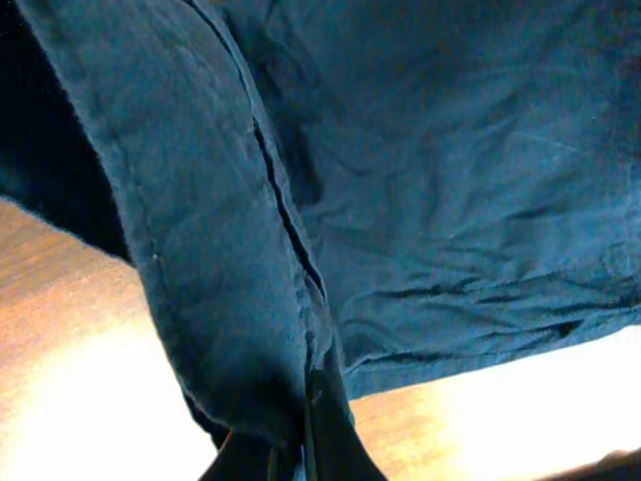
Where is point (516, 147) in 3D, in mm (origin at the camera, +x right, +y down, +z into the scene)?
(128, -61, 290)

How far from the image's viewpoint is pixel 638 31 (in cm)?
28.0

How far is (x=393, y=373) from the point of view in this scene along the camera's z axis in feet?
1.086

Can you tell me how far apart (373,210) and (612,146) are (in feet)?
0.541

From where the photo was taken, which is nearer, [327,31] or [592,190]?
[327,31]

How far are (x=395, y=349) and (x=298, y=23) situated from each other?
0.230 metres

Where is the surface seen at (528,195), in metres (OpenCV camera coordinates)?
(0.140, -0.030, 0.299)

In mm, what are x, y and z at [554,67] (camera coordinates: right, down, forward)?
(147, -109, 280)

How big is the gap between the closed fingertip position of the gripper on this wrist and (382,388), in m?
0.258

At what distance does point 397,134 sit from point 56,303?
0.272 meters

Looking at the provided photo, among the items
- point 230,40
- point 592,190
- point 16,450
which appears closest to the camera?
point 230,40

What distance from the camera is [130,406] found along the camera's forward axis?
1.101 feet

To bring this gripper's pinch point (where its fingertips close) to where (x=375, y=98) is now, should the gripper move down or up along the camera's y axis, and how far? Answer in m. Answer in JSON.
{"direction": "up", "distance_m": 0.124}

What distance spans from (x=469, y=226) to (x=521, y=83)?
9.6 cm

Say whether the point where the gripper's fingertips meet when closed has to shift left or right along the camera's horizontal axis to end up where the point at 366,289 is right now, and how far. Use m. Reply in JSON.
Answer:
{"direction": "right", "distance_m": 0.038}

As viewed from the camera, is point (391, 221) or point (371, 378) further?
point (371, 378)

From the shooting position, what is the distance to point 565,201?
0.990 ft

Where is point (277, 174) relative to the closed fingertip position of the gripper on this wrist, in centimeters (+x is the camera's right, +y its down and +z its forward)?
(-2.1, -7.4, 16.8)

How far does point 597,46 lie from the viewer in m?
0.280

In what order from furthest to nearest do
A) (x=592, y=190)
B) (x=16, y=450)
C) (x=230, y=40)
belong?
(x=16, y=450)
(x=592, y=190)
(x=230, y=40)

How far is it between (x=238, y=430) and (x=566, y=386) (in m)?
0.364

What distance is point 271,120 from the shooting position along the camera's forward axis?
273mm

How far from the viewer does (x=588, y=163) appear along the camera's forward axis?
298 mm

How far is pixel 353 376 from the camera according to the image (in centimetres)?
32.8

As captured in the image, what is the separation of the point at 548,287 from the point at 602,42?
0.536ft

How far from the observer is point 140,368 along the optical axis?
327mm
